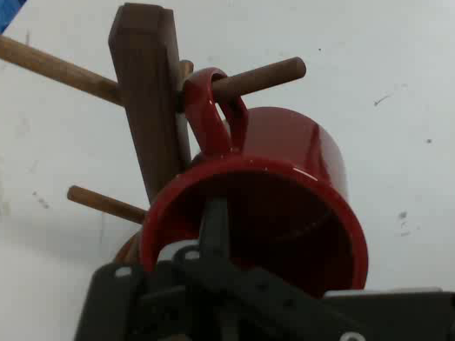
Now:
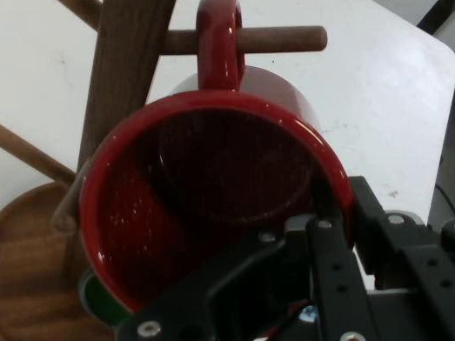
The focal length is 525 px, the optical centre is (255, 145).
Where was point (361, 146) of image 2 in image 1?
[423, 100]
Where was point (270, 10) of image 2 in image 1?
[302, 2]
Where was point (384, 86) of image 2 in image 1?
[431, 36]
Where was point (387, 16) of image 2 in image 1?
out of view
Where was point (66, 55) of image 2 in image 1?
hidden
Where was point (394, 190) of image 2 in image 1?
out of view
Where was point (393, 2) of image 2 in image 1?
out of view
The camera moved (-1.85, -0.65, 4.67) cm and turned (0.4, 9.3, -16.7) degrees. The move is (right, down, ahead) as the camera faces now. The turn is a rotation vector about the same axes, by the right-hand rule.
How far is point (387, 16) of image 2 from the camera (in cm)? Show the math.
Same point in image 1: out of view, so can't triangulate
Depth by eye ~ 76.4 cm
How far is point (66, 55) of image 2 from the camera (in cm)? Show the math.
Same point in image 1: hidden, so can't triangulate
Depth by eye ~ 51.6 cm
